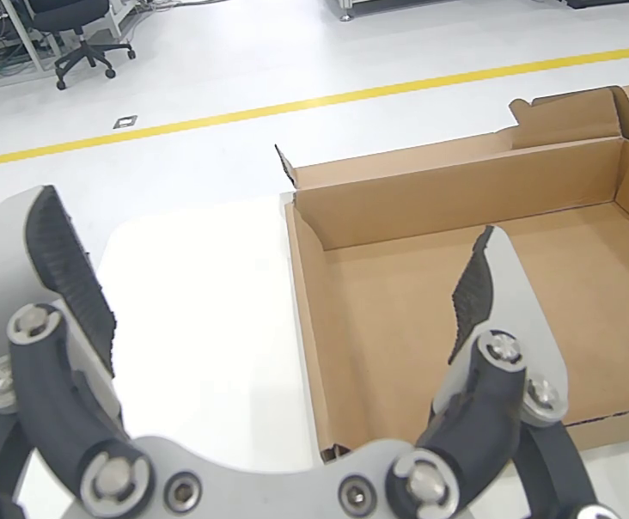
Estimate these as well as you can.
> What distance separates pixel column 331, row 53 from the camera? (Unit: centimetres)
The camera is 240.0cm from pixel column 331, row 53.
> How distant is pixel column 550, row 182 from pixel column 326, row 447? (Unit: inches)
12.8in
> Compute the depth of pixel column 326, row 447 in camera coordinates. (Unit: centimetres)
Its depth is about 22.4cm.
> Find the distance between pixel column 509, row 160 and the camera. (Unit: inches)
It's about 15.2in away.
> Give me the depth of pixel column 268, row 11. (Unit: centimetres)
That's 301.1cm.
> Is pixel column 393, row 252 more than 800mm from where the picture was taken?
Nope
